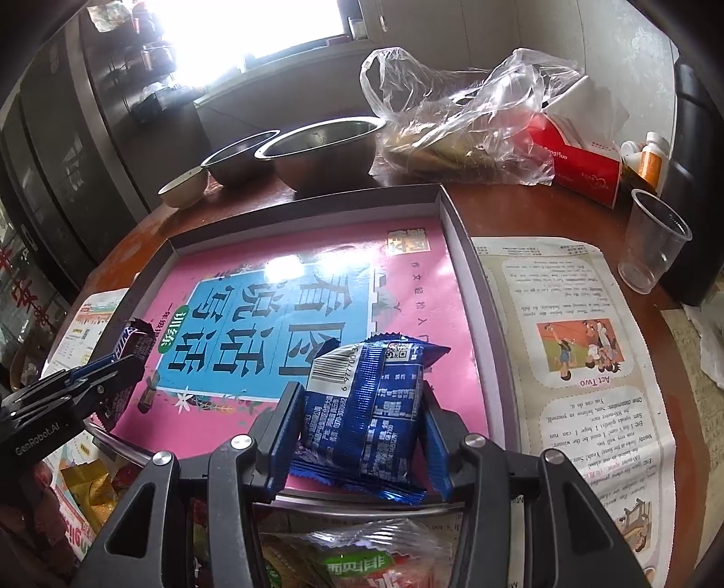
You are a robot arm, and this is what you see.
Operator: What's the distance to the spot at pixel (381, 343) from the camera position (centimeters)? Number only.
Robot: 11.1
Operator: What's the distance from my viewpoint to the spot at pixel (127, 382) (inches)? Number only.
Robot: 5.2
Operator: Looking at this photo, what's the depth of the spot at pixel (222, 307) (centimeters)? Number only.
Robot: 20.4
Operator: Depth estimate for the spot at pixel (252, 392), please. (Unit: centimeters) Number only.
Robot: 15.1
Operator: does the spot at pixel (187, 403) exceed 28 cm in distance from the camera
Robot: No.
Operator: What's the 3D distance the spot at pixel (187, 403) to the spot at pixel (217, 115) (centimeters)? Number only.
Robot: 141.1
